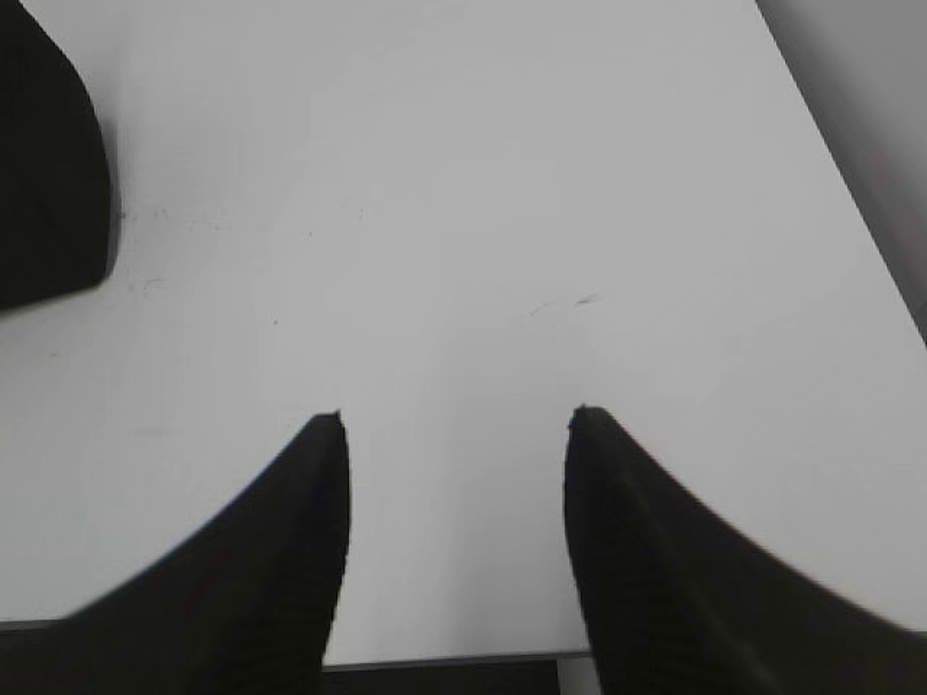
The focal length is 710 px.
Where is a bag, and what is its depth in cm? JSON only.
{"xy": [52, 174], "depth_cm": 36.9}
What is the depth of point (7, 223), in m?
0.36
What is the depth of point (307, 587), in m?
0.09
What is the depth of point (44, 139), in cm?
37.0
